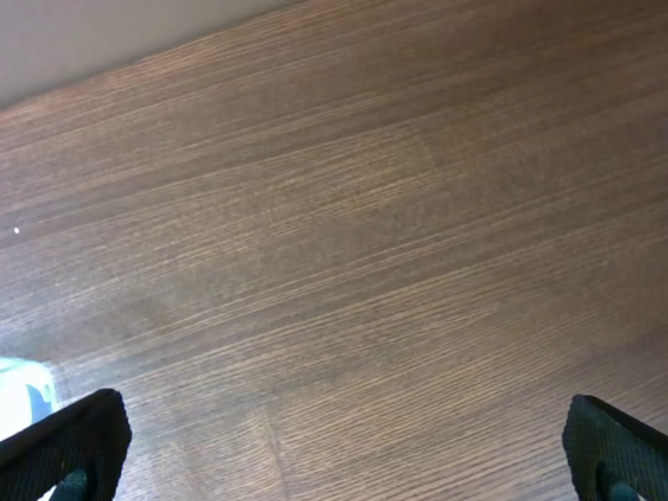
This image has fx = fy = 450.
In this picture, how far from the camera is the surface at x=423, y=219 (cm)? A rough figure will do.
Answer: 32
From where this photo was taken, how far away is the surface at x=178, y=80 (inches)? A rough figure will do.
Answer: 14
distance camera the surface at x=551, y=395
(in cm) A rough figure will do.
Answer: 28
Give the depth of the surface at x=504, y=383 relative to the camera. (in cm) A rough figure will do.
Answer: 28
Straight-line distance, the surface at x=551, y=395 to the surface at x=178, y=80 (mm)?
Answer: 355
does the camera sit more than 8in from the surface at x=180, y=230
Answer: Yes
